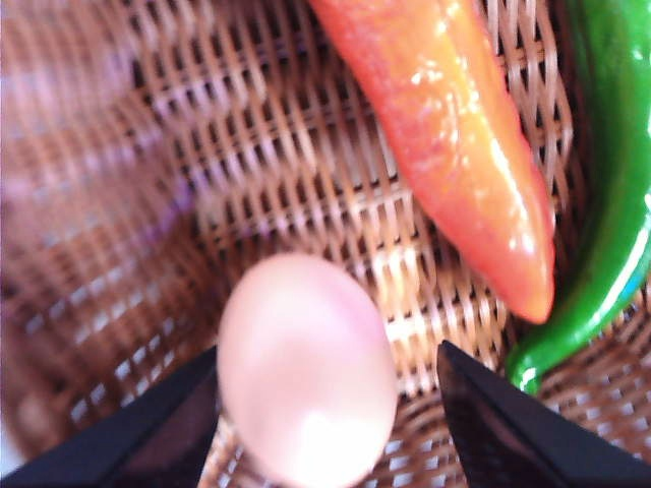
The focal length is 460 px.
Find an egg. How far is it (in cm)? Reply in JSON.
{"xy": [306, 370], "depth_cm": 10.3}
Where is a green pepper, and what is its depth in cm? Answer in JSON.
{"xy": [611, 29], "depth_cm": 10.3}
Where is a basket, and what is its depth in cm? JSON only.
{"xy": [188, 139], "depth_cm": 12.9}
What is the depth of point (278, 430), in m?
0.099
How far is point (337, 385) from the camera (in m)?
0.103
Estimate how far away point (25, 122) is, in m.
0.096
